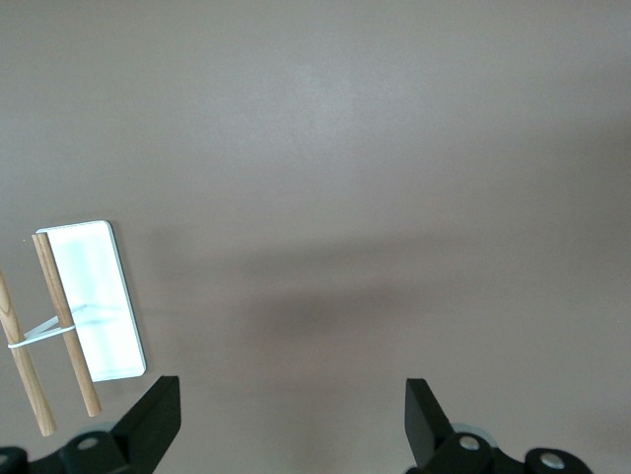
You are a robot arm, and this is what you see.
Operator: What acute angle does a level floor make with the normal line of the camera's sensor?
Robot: 78 degrees
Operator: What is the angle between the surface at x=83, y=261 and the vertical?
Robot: 89 degrees
